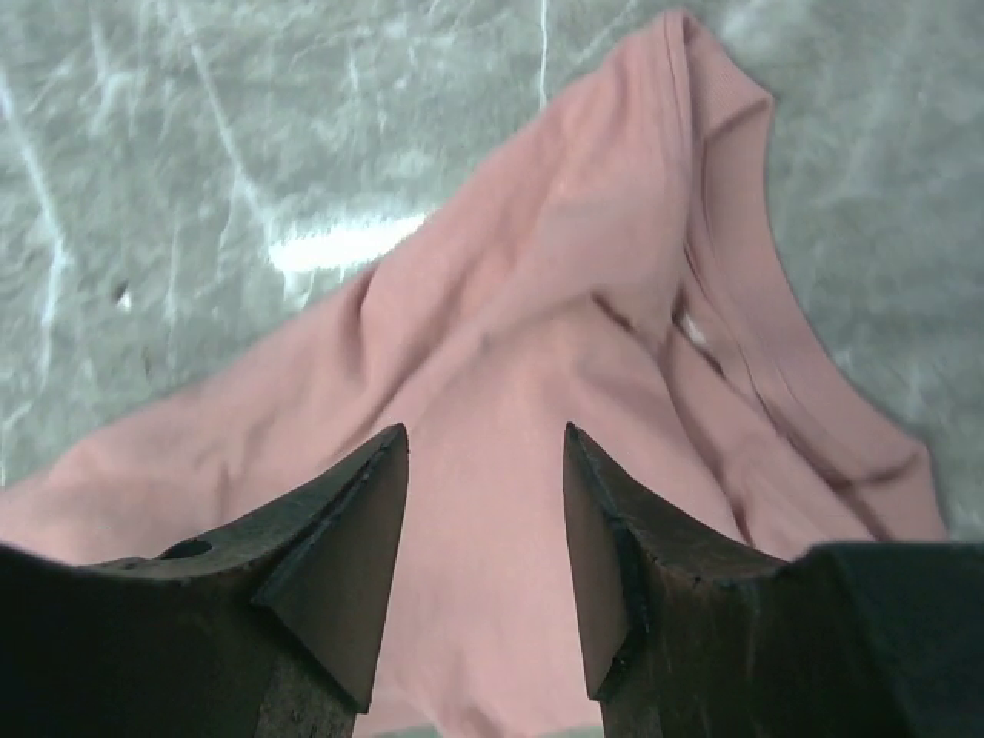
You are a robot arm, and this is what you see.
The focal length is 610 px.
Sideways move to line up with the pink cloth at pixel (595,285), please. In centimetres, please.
Approximately 3.7 centimetres to the right.
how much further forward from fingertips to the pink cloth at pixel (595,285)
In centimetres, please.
Around 7.9 centimetres forward.
